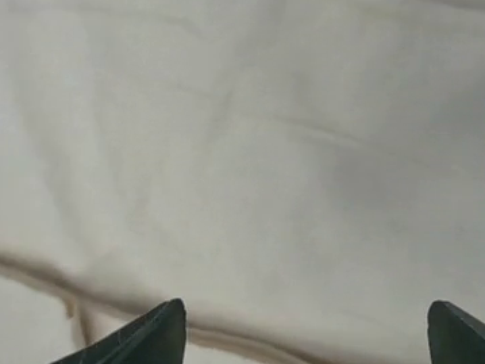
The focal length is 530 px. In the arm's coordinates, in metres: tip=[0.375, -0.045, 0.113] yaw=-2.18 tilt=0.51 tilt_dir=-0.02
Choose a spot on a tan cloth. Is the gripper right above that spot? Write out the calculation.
Tan cloth: pixel (310, 140)
Spot straight below the gripper: (376, 193)
Gap right in the picture ≈ -0.031 m
Gap up in the picture ≈ 0.022 m
Picture right, in the arm's axes = (cos(yaw), sin(yaw)) = (cos(-2.18), sin(-2.18)) = (-0.572, -0.820)
Picture up, in the arm's axes = (-sin(yaw), cos(yaw)) = (0.820, -0.572)
Move = gap right × picture right + gap up × picture up = -0.031 × (-0.572, -0.820) + 0.022 × (0.820, -0.572) = (0.036, 0.013) m
New position = tip + move = (0.375, -0.045) + (0.036, 0.013) = (0.411, -0.032) m
Length of the move = √(0.036² + 0.013²) = 0.038 m
Lined up (within 0.02 m)? 0.038 ≥ 0.02, so no
